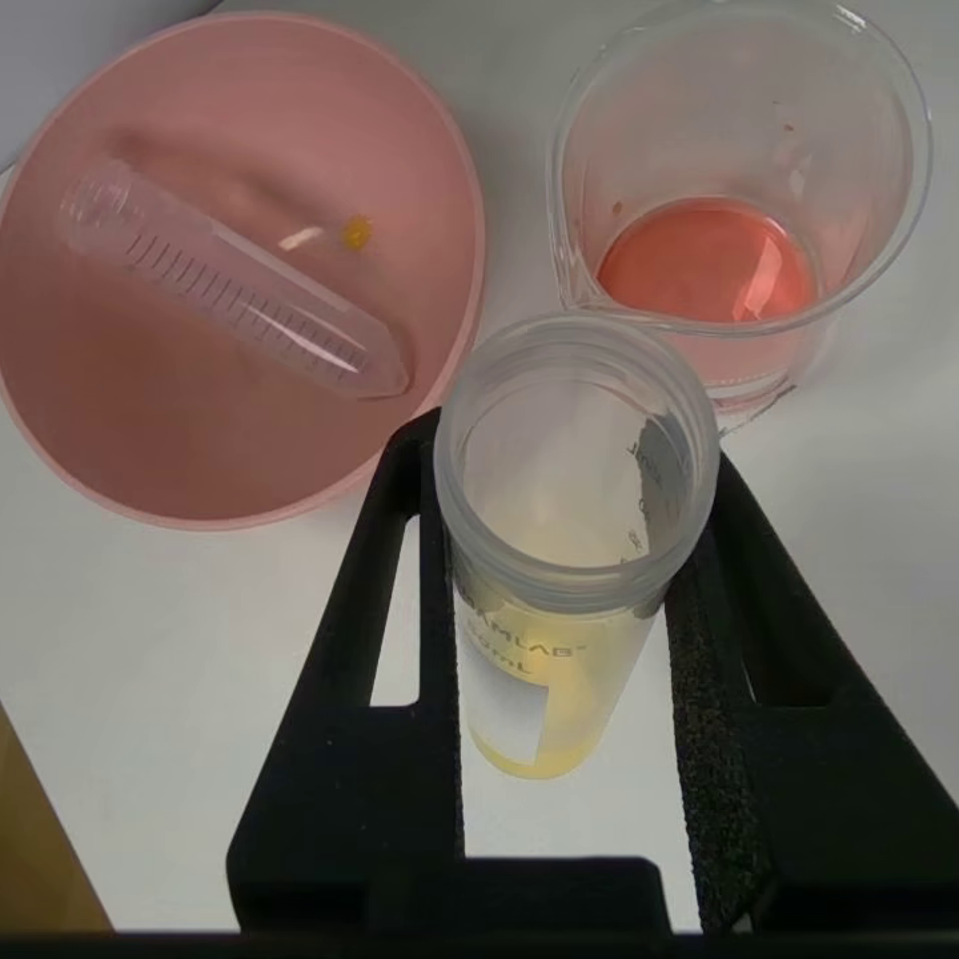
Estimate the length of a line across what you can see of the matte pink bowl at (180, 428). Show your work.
Physical span ~ 14.8 cm
Edges: (48, 463), (419, 78)
Span in pixels = sqrt((419 - 48)**2 + (463 - 78)**2) = 535 px
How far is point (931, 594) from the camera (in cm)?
26.3
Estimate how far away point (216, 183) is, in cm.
29.2
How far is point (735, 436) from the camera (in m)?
0.280
